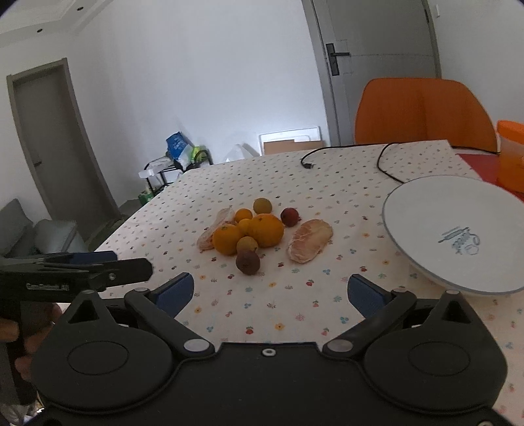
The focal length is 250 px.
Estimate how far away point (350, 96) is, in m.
1.418
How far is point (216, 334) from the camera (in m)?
0.192
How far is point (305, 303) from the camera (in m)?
0.205
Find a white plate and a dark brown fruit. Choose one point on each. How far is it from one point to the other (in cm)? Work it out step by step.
White plate: pixel (459, 229), depth ≈ 21.9 cm
Dark brown fruit: pixel (248, 261), depth ≈ 24.7 cm
Offset across the image ≈ 24.1 cm
Depth offset = 24.7 - 21.9 = 2.8 cm
Straight-line distance = √(offset across the image² + depth offset²) = √(24.1² + 2.8²) = 24.3 cm
